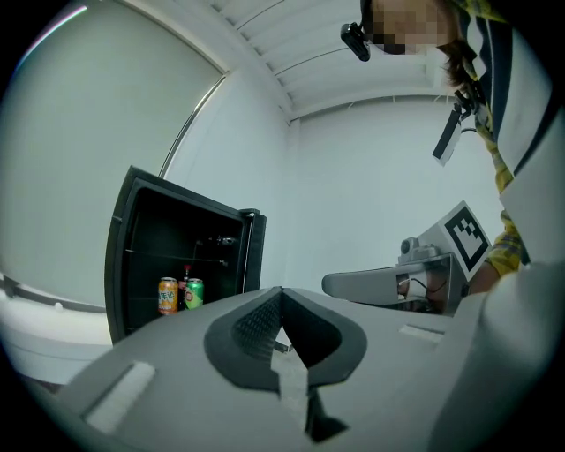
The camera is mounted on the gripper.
What is the distance between the fridge at (177, 266) and the surface at (336, 169), measured point to point? Use m. Leave out the unit. -> 1.42
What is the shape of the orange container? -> The orange container is cylindrical.
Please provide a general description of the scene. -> The photo shows a wide-angle view across a grey surface in a room with white walls, with dark gripper jaws in the foreground. A black appliance containing drink cans is on the left. On the right, a person in a yellow patterned garment is beside a device bearing a black-and-white square marker.
Where along the depth axis is the fridge at (177, 266), counting from the camera? Use m. Leave out the unit. -> 0.42
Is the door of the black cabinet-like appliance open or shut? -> The door of the appliance is open.
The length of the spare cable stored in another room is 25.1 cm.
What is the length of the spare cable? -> 25.1 cm
